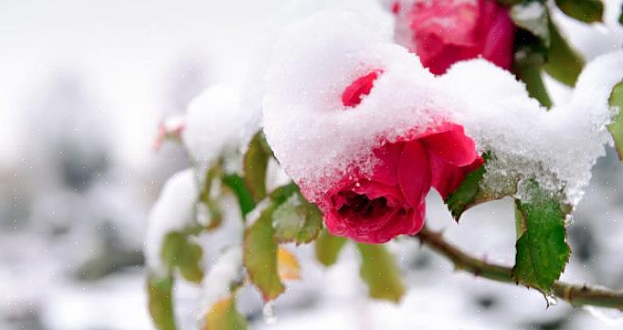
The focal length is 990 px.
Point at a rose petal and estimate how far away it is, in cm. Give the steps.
Location: (414, 173)
Opposite edges: (413, 141), (414, 206)
Apparent size = √((414 - 413)² + (206 - 141)²) = 65 px
Physical size ≈ 2.4 cm
Distance from the camera = focal length × physical size / apparent size = 990 × 2.4 / 65 = 36.6 cm
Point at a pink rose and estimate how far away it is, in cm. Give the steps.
Location: (396, 178)
Opposite edges: (334, 233), (459, 125)
Apparent size = √((459 - 334)² + (233 - 125)²) = 165 px
Physical size ≈ 6.2 cm
Distance from the camera = focal length × physical size / apparent size = 990 × 6.2 / 165 = 37.2 cm
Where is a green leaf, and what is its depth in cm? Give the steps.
Location: (540, 238)
Opposite edges: (535, 181), (543, 293)
Apparent size = √((543 - 535)² + (293 - 181)²) = 112 px
Physical size ≈ 4.4 cm
Distance from the camera = focal length × physical size / apparent size = 990 × 4.4 / 112 = 38.9 cm
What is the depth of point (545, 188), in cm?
39.0
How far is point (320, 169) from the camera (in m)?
0.366
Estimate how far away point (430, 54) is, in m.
0.466
